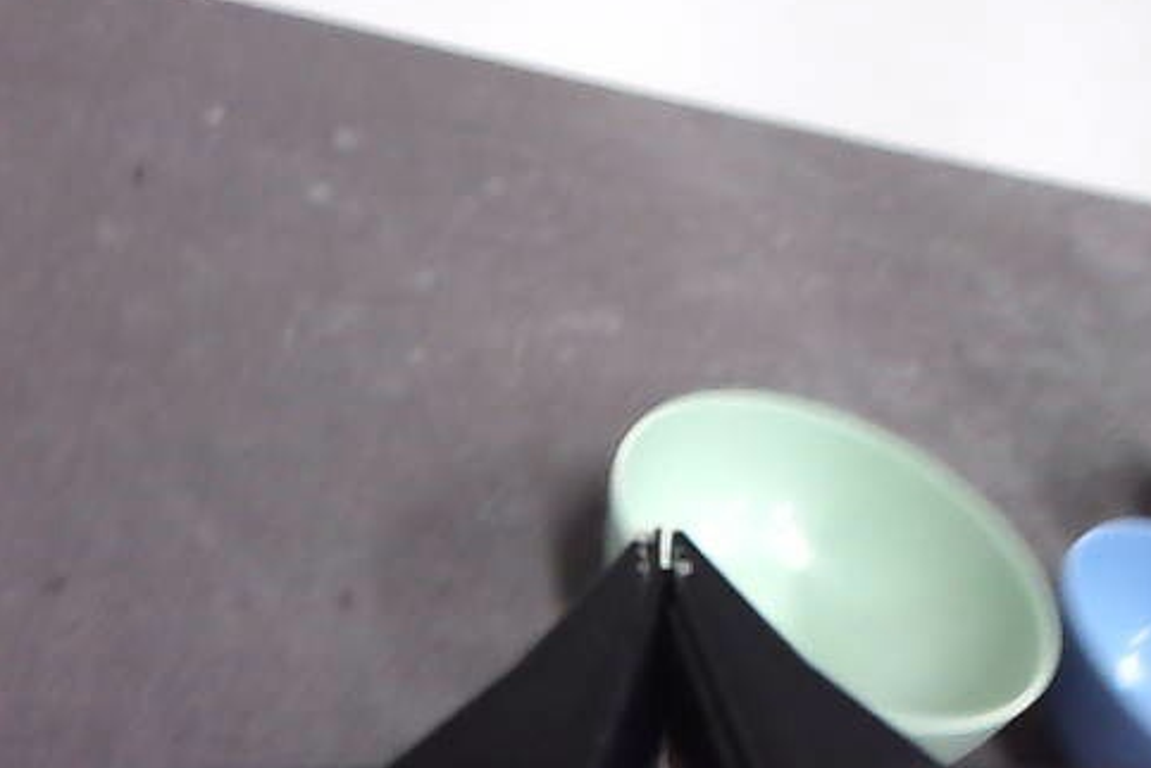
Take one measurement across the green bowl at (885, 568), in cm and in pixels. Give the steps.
Real size ≈ 13.4 cm
Edges: (639, 423), (1047, 678)
Apparent size = √((1047 - 639)² + (678 - 423)²) = 481 px
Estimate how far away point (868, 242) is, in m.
0.715
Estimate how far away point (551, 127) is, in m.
0.704
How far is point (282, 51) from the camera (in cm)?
65.9
